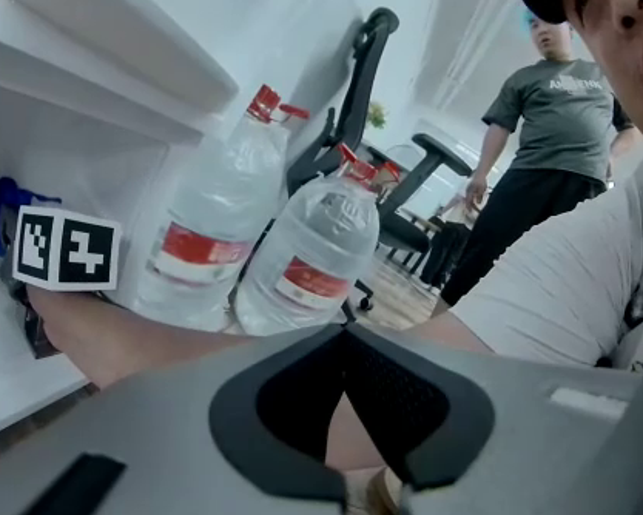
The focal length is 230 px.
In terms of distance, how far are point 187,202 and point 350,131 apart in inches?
21.98

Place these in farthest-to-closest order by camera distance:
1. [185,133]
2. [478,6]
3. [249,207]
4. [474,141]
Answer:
[474,141] → [478,6] → [249,207] → [185,133]

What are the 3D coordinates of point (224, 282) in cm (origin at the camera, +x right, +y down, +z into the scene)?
(-19.4, 5.5, 46.7)

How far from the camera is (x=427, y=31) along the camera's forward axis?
144.7cm

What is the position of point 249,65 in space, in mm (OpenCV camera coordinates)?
(-81, -192, 185)

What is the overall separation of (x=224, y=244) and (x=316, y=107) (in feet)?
2.583

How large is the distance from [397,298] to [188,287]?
145.9cm

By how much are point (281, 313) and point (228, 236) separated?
0.795 feet

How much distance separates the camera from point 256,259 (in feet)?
1.872

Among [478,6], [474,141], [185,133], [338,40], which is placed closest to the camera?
[185,133]

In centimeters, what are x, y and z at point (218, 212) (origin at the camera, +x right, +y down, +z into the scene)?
(-16.8, -6.8, 36.0)

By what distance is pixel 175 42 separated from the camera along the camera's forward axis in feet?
0.300

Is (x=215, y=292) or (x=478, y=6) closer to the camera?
(x=215, y=292)

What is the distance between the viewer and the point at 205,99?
0.166m

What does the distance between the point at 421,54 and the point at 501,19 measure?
3.156 feet

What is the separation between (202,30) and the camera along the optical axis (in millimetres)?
127

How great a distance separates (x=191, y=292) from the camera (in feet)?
1.352

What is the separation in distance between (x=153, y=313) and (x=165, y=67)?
0.428m

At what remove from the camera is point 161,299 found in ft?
1.292

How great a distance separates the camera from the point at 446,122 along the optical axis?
321.7cm

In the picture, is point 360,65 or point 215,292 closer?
point 215,292

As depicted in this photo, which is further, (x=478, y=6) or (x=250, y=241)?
(x=478, y=6)

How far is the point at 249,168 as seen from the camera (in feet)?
1.176
